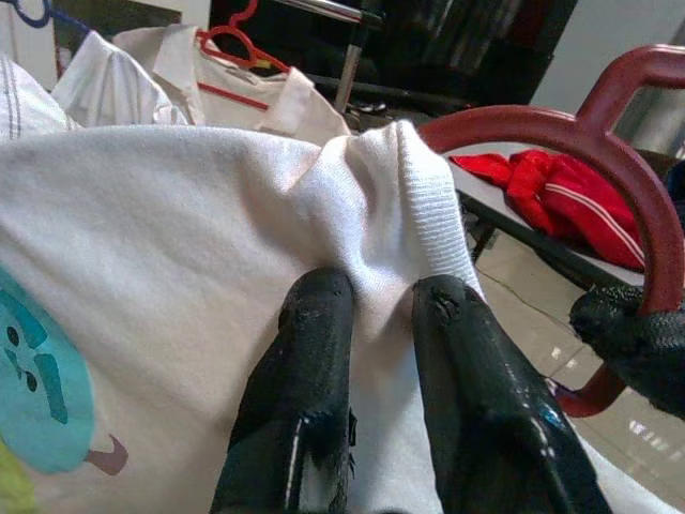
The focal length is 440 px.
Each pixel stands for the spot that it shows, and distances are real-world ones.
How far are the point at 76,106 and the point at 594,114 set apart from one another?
49.6 centimetres

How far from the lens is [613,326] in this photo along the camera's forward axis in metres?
0.11

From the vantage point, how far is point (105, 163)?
110 millimetres

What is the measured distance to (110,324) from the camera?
0.13 meters

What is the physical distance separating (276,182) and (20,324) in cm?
10.8

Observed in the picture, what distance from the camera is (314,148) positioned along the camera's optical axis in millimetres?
103

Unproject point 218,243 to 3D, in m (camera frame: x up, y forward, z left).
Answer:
(0.004, 0.110, 0.032)

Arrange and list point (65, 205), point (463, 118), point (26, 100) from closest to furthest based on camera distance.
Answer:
point (463, 118)
point (65, 205)
point (26, 100)

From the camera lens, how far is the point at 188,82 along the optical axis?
1.921 ft

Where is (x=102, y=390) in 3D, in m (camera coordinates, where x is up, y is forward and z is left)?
(-0.043, 0.143, 0.081)

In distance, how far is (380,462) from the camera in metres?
0.11

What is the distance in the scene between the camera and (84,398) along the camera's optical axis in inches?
5.85

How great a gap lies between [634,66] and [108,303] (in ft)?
0.47

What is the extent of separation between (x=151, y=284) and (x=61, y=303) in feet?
0.12

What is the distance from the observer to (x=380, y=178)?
0.10 meters

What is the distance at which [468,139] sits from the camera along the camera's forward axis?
9.3 cm

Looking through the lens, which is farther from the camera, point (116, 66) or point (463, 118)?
point (116, 66)

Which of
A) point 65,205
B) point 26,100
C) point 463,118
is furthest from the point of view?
point 26,100

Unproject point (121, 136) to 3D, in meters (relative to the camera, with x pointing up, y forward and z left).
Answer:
(0.030, 0.107, 0.056)

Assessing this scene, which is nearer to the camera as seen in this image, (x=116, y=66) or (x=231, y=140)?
(x=231, y=140)

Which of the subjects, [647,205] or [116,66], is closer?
[647,205]

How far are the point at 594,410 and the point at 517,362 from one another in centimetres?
7.3

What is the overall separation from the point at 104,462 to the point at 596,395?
16.6 centimetres
